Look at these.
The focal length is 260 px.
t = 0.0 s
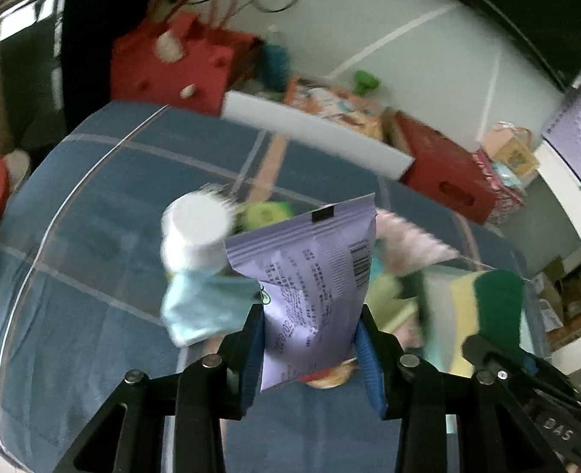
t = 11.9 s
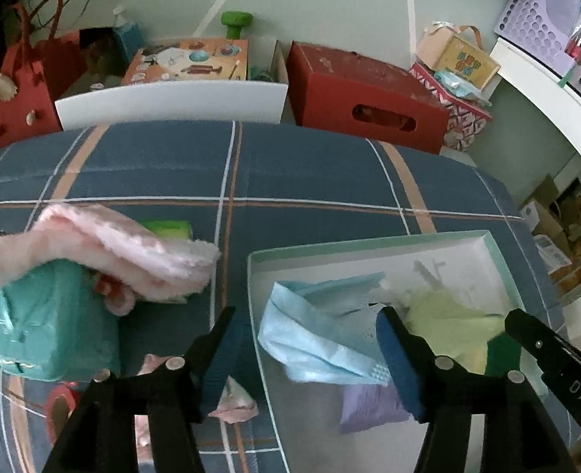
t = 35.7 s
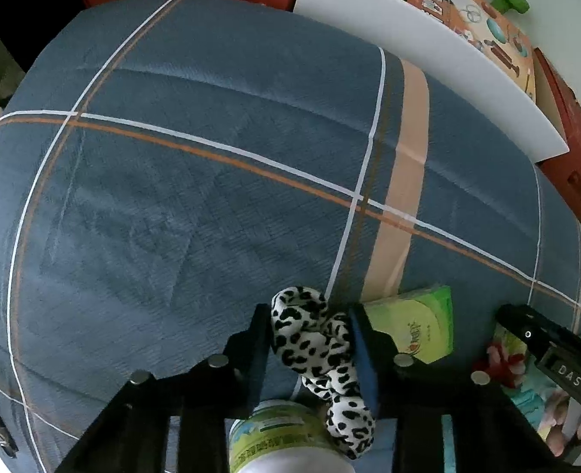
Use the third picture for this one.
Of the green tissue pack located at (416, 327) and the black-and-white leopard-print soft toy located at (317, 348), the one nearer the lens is the black-and-white leopard-print soft toy.
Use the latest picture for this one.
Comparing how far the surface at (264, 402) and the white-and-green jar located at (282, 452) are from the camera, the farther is the surface at (264, 402).
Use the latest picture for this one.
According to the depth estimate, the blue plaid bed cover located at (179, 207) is 13.3 cm from the camera.
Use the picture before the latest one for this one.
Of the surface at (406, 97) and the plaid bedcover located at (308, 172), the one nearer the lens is the plaid bedcover located at (308, 172).
